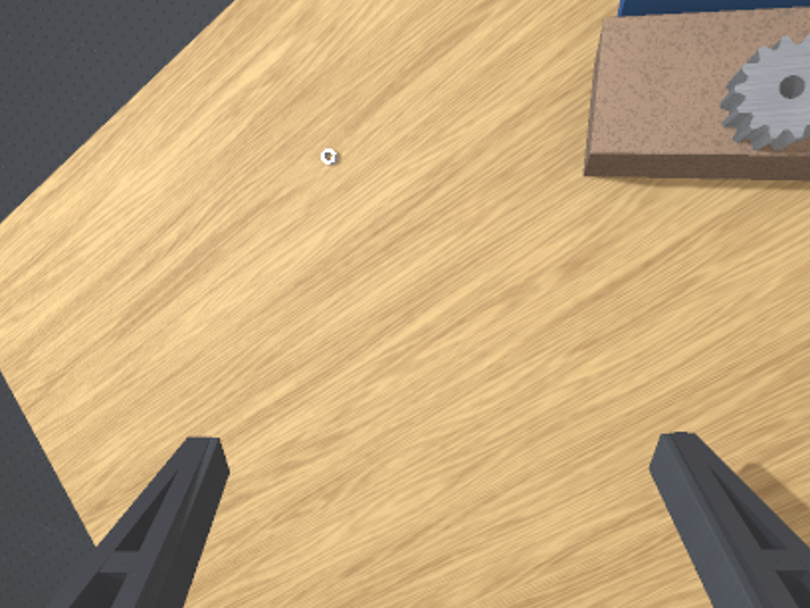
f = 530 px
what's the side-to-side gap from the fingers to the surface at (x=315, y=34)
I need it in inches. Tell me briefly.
From here, 2.8 inches to the left.

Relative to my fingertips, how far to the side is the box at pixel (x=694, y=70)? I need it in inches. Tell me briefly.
About 5.2 inches to the right, I think.

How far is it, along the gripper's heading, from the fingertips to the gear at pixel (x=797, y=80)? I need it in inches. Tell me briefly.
6.8 inches ahead.

